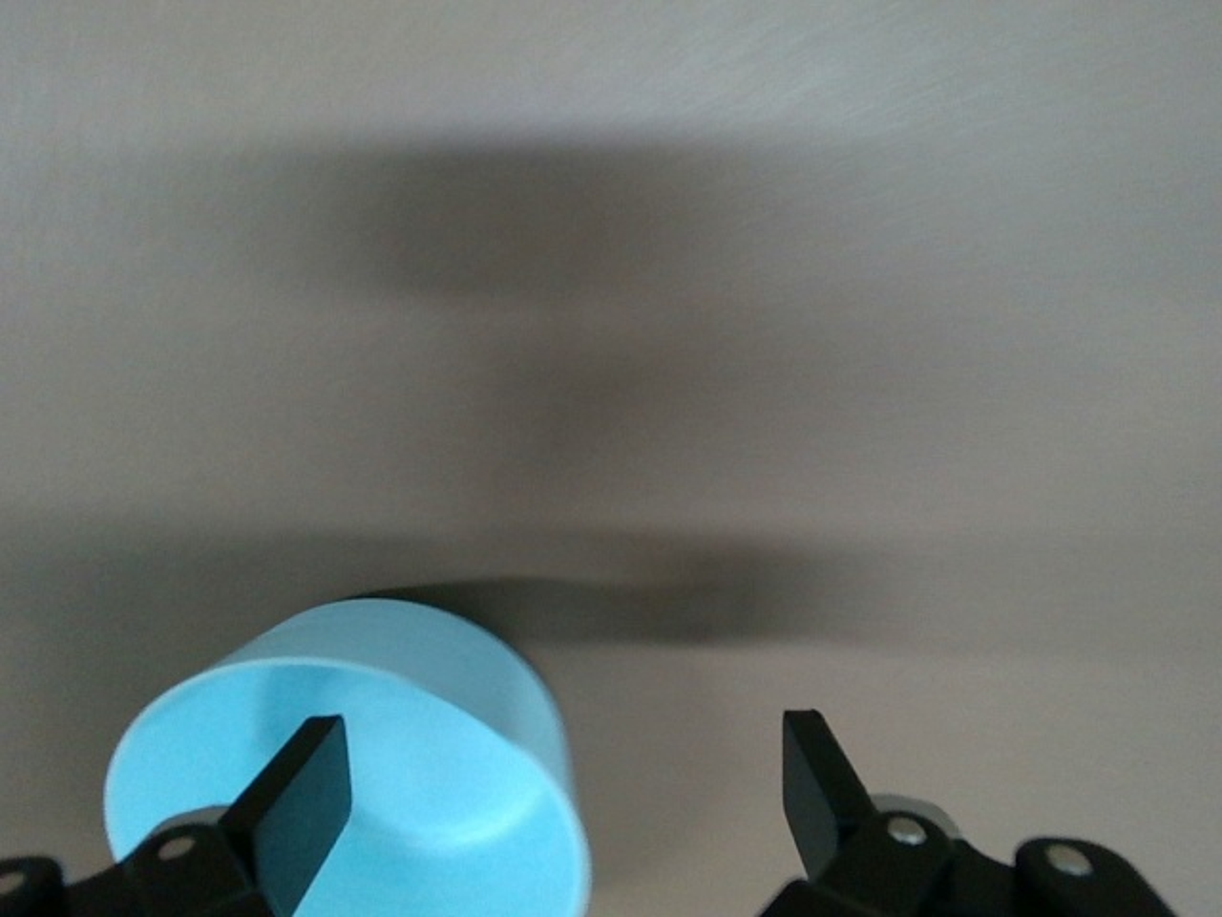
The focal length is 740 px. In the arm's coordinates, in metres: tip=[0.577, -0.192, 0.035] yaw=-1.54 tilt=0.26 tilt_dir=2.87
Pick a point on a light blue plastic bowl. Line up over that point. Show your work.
Light blue plastic bowl: pixel (464, 826)
Where the gripper would land: (587, 616)
Error right in the image ≈ -0.040 m
Error up in the image ≈ -0.077 m
Image right, in the arm's axes = (cos(yaw), sin(yaw)) = (cos(-1.54), sin(-1.54)) = (0.031, -1.000)
Image up, in the arm's axes = (-sin(yaw), cos(yaw)) = (1.000, 0.031)
Move = error right * image right + error up * image up = -0.040 * (0.031, -1.000) + (-0.077) * (1.000, 0.031) = (-0.078, 0.038) m
New position = tip + move = (0.577, -0.192) + (-0.078, 0.038) = (0.499, -0.154) m
Length of the move = sqrt((-0.078)^2 + 0.038^2) = 0.087 m
Lined up to begin with (within 0.02 m)? 0.087 >= 0.02, so no
